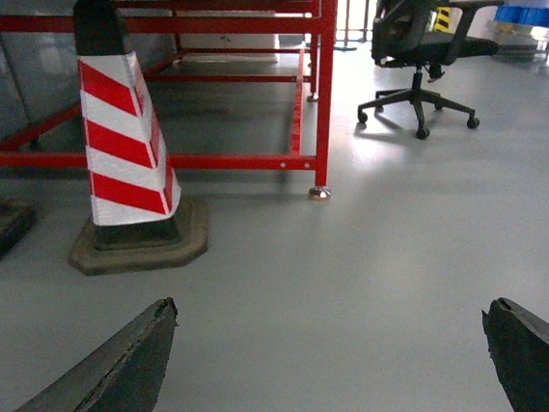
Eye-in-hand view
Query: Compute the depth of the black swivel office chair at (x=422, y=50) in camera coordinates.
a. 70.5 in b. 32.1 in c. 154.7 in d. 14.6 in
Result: a.
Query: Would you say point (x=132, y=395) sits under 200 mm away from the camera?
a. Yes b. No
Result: a.
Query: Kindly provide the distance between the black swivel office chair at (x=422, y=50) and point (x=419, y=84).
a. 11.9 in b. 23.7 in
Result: a.
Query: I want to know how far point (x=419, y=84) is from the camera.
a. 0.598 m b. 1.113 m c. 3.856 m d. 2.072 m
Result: d.
